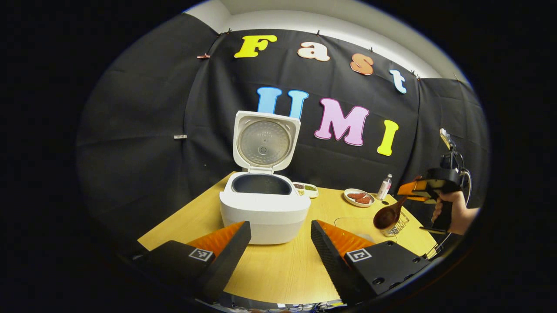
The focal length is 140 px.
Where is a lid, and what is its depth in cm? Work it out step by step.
Pixel: (266, 131)
Edge pixels: (233, 140), (295, 146)
Size in the image = √((295 - 233)² + (146 - 140)²) = 62 px
Actual size ≈ 23.3 cm
Distance from the camera = focal length · actual size / size in the image = 140 · 23.3 / 62 = 52.6 cm
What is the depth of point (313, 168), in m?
0.828
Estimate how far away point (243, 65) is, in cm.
72.2
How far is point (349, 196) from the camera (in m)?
0.704
